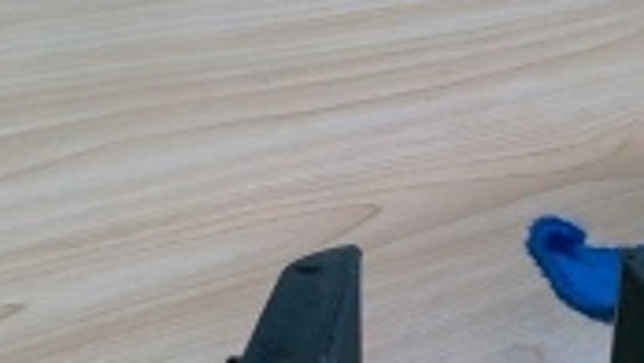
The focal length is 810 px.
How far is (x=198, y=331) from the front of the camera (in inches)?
7.95

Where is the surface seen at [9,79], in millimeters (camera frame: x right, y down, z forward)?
(-101, -32, 279)

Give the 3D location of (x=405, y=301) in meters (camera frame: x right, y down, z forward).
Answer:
(0.022, 0.032, 0.210)

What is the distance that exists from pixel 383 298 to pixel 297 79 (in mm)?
102

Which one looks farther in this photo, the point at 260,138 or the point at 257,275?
the point at 260,138

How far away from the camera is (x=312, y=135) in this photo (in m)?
0.262

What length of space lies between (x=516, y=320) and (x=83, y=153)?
0.138 meters

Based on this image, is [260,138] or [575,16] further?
[575,16]

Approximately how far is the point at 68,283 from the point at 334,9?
15.8 cm

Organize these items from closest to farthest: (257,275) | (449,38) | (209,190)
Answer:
1. (257,275)
2. (209,190)
3. (449,38)

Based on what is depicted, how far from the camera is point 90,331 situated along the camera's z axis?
0.662 feet

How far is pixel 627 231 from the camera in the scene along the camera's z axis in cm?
23.2

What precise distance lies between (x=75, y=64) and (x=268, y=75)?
6.4 cm

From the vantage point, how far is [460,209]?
0.237 meters

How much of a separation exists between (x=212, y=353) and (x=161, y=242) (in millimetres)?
42

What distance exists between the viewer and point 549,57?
0.300 m

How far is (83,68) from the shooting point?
0.936ft

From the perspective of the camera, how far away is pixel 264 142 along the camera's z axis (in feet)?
0.847

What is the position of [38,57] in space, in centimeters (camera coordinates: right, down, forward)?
(-9.4, -4.1, 28.9)

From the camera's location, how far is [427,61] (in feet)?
0.969

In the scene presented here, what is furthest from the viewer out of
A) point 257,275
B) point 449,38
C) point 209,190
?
point 449,38

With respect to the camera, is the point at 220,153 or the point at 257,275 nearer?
the point at 257,275

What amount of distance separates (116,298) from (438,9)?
179 mm
